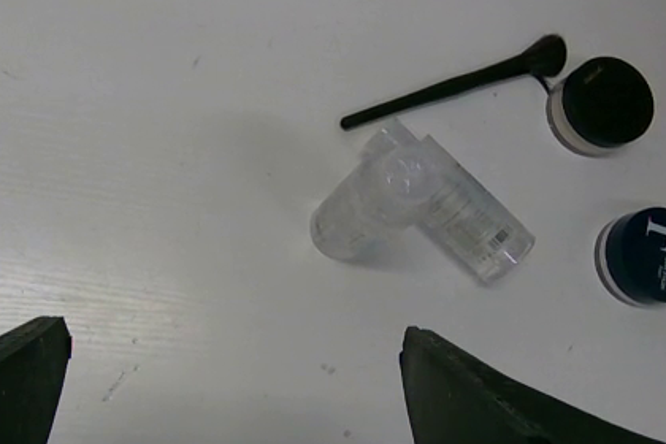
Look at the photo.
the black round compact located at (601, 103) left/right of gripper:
right
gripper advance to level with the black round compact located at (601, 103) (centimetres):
26.3
